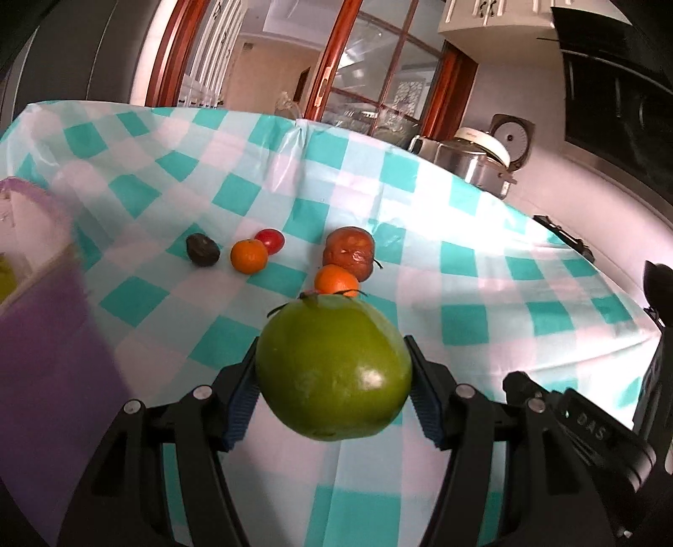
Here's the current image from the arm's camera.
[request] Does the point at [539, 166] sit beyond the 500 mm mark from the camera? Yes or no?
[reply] Yes
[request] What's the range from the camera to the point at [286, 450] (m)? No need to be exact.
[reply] The camera sees the point at [286, 450] at a depth of 0.13 m.
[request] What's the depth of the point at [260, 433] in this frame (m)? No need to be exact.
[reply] The point at [260, 433] lies at roughly 0.14 m from the camera.
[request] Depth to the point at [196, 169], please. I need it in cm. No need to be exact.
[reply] Seen from the camera, the point at [196, 169] lies at a depth of 32 cm.
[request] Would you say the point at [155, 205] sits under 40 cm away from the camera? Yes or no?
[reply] Yes
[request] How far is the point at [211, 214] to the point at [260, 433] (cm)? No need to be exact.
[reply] The actual distance between the point at [211, 214] and the point at [260, 433] is close to 28 cm.
